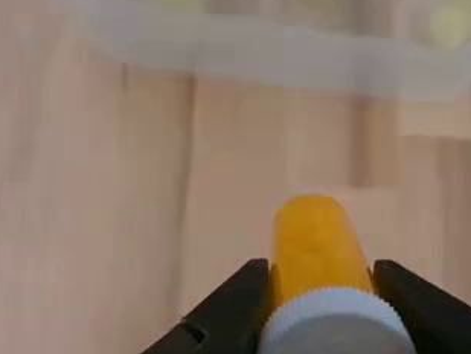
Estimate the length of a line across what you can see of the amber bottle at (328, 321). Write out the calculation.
Actual span ~ 2.1 cm
Endpoints: (271, 314), (407, 331)
Span in pixels = sqrt((407 - 271)**2 + (331 - 314)**2) = 137 px
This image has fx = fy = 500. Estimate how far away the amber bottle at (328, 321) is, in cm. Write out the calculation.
Distance = focal length * actual span / span in pixels = 500 * 2.1 / 137 = 7.7 cm
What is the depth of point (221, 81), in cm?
22.5
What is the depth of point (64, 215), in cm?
20.6
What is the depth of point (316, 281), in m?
0.09
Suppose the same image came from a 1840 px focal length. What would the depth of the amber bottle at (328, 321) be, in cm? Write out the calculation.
Distance = focal length * actual span / span in pixels = 1840 * 2.1 / 137 = 28.2 cm
